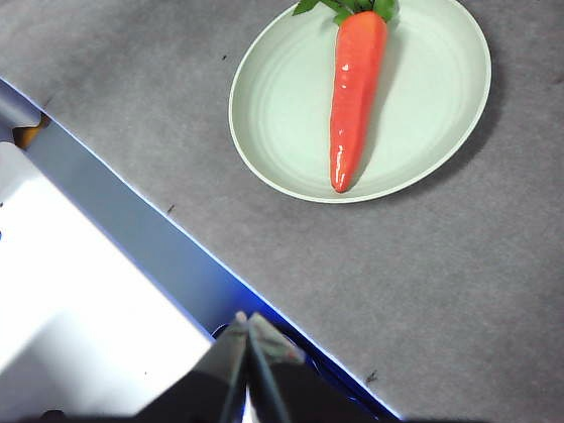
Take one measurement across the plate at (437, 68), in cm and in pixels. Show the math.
Physical span ≈ 19.7 cm
Opposite edges: (229, 106), (487, 97)
Span in the image = √((487 − 229)² + (106 − 97)²) = 258 px
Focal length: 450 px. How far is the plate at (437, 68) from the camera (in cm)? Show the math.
Distance = focal length × physical span / span in the image = 450 × 19.7 / 258 = 34.4 cm
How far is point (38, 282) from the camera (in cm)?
42.6
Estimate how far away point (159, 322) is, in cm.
37.4
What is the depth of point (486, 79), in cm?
31.8
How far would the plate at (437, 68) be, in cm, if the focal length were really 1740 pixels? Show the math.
Distance = focal length × physical span / span in the image = 1740 × 19.7 / 258 = 132.9 cm
